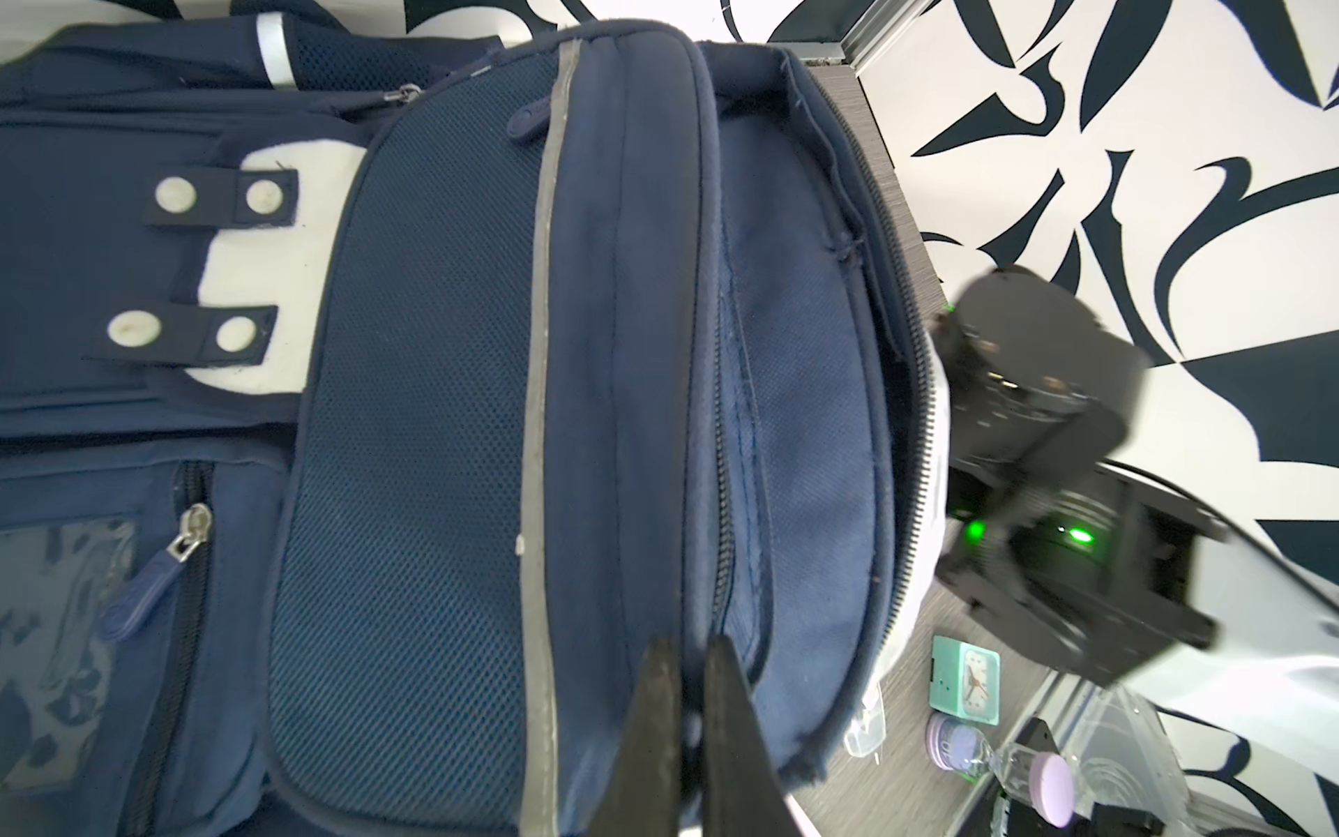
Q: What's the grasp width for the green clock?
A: About 6.9cm
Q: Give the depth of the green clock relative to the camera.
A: About 43.3cm
